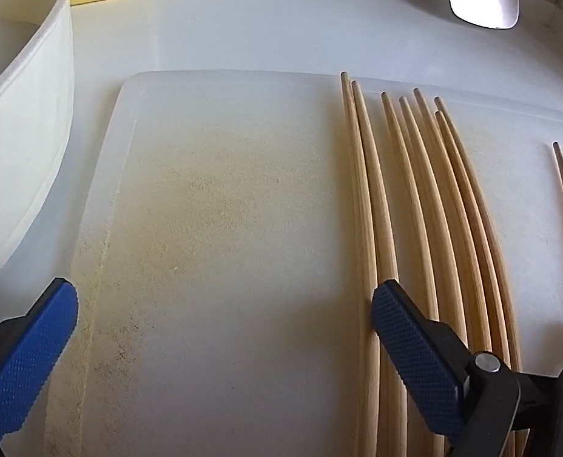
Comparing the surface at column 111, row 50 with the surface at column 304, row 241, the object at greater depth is the surface at column 111, row 50.
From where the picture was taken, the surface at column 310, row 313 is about 12.9 cm away.
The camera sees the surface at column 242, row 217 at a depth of 14.4 cm.
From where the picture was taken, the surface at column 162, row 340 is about 11.6 cm away.
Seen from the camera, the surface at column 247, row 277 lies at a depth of 13.2 cm.
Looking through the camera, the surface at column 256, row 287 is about 13.1 cm away.
